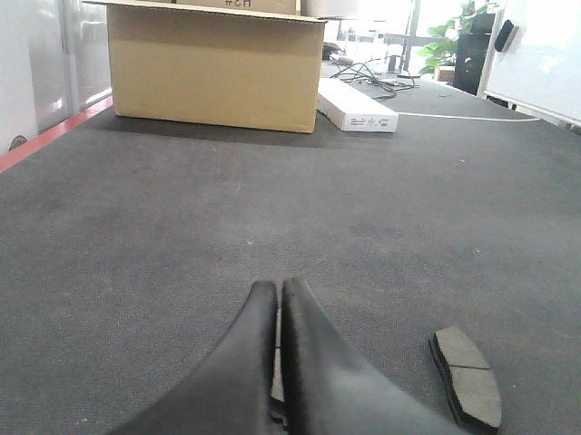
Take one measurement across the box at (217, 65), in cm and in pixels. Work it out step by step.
Real size: about 45.0 cm
Endpoints: (109, 56), (318, 75)
Apparent size = sqrt((318 - 109)^2 + (75 - 56)^2) = 210 px
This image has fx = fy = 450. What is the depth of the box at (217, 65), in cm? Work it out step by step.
Depth = focal length * real size / apparent size = 450 * 45.0 / 210 = 96.4 cm
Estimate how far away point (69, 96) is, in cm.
104.5
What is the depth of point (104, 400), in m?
0.308
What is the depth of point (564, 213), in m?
0.692
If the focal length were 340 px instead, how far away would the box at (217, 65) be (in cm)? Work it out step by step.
Depth = focal length * real size / apparent size = 340 * 45.0 / 210 = 72.9 cm
